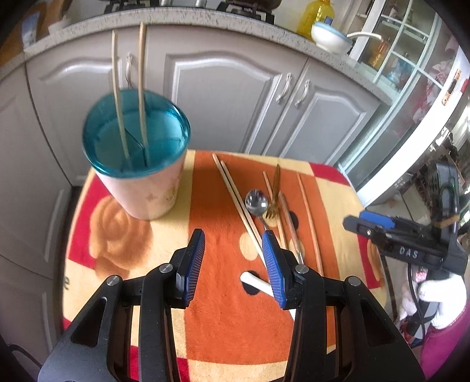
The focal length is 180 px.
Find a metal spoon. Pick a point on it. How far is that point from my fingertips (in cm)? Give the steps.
Where the fingertips would meet: pixel (232, 239), depth ≈ 13.1 cm
Metal spoon: pixel (255, 200), depth ≈ 28.0 cm
Ahead = object depth − fingertip depth = 28.0 − 13.1 = 14.9 cm
Right of the fingertips ≈ 3.6 cm
Down from the fingertips ≈ -2.1 cm
Distance = √(ahead² + right² + down²) = √(14.9² + 3.6² + (-2.1)²) = 15.5 cm
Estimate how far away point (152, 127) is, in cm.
20.8
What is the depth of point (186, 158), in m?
0.32
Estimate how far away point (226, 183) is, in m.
0.30
